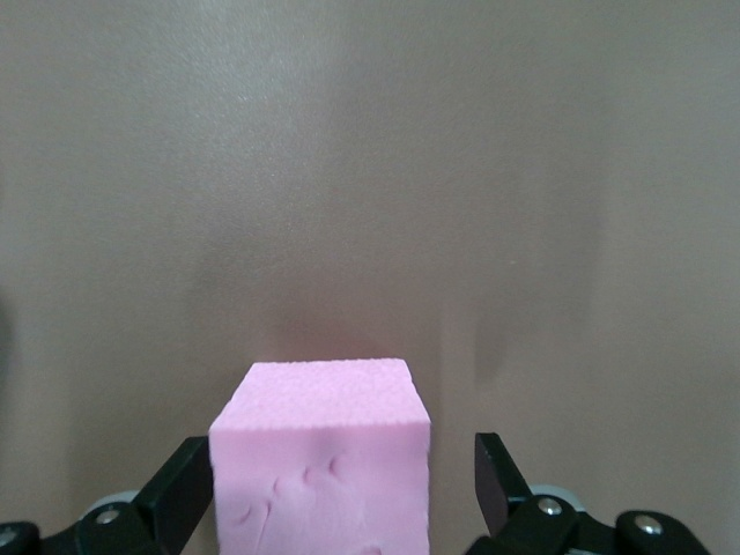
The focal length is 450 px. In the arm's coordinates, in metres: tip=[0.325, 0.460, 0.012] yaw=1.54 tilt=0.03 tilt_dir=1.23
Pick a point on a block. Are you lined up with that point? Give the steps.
Block: pixel (320, 458)
Where the gripper would land: (343, 442)
Gap right in the picture ≈ -0.005 m
Gap up in the picture ≈ 0.019 m, ignoring height (the point only appears below the landing spot because of the viewpoint)
Picture right, in the arm's axes = (cos(yaw), sin(yaw)) = (cos(1.54), sin(1.54)) = (0.031, 1.000)
Picture up, in the arm's axes = (-sin(yaw), cos(yaw)) = (-1.000, 0.031)
Move = gap right * picture right + gap up * picture up = -0.005 * (0.031, 1.000) + 0.019 * (-1.000, 0.031) = (-0.019, -0.004) m
New position = tip + move = (0.325, 0.460) + (-0.019, -0.004) = (0.306, 0.456) m
Distance to move = sqrt((-0.019)^2 + (-0.004)^2) = 0.019 m
Lined up (within 0.02 m)? 0.019 < 0.02, so yes
